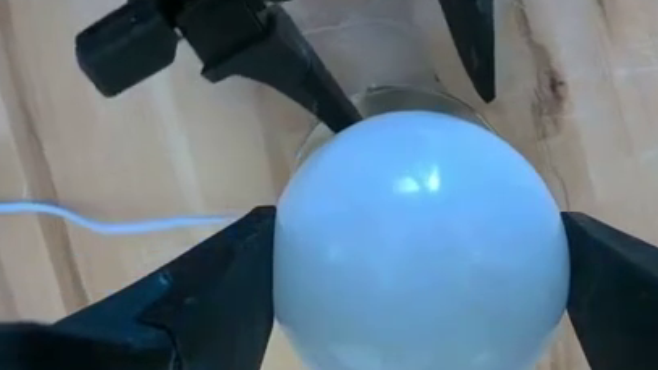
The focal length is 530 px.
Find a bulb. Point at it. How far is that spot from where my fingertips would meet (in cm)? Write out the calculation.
Where the fingertips would meet: at (407, 237), depth ≈ 11.0 cm
Bulb: at (416, 262), depth ≈ 8.8 cm
Forward = object depth − fingertip depth = 8.8 − 11.0 = -2.2 cm
Right of the fingertips ≈ 0.0 cm
Down from the fingertips ≈ 0.1 cm
Distance = √(forward² + right² + down²) = √((-2.2)² + 0.0² + 0.1²) = 2.2 cm
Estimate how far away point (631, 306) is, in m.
0.078
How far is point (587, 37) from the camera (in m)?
0.220
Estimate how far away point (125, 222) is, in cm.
25.1
